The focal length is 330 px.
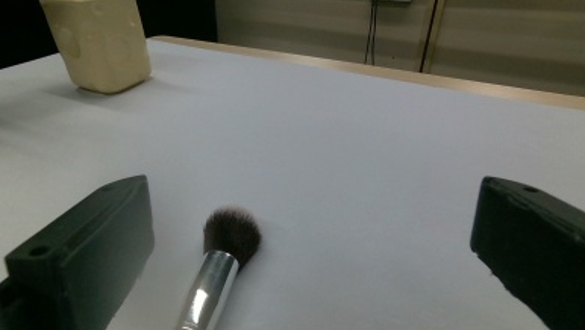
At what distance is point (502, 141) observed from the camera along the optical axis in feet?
0.983

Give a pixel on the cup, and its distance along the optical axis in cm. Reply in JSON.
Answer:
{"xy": [100, 37], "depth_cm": 35.8}

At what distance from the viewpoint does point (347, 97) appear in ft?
1.249

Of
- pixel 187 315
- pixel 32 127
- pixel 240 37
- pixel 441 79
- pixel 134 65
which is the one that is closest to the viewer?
pixel 187 315

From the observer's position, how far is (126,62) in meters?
0.395

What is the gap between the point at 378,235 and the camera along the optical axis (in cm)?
21.2

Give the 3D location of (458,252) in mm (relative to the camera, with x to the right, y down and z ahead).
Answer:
(99, 52, 200)

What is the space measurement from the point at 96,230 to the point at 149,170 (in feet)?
0.734

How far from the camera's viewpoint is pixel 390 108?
1.167ft

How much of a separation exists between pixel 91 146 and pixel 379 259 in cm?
27.3

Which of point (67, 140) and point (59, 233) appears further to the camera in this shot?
point (67, 140)

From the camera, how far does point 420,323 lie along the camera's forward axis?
0.544 feet

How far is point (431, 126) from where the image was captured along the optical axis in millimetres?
324

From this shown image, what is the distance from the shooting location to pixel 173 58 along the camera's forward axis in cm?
50.8

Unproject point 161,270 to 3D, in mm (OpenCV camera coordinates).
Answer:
(-77, 62, 191)

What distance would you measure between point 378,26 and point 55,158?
1.401m

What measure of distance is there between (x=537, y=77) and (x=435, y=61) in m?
0.375

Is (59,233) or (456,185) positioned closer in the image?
(59,233)
